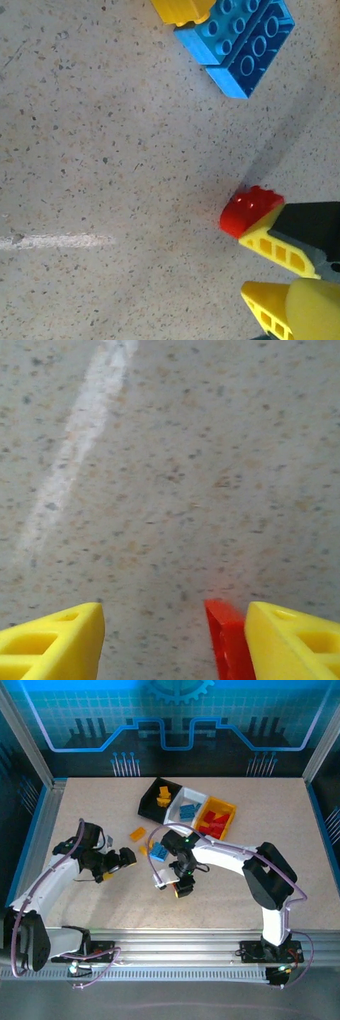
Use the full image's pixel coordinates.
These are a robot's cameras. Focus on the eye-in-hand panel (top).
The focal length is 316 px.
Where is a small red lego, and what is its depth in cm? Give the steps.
Pixel: (250, 210)
Edges: (222, 230), (269, 190)
Size in the image = √((269 - 222)² + (230 - 190)²) = 62 px
True size ≈ 5.3 cm
Depth = focal length · true size / size in the image = 316 · 5.3 / 62 = 27.0 cm
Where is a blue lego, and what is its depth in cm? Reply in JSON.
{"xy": [242, 32], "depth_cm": 20.0}
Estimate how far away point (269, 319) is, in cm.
24.1
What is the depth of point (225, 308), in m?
0.325
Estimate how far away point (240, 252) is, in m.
0.307
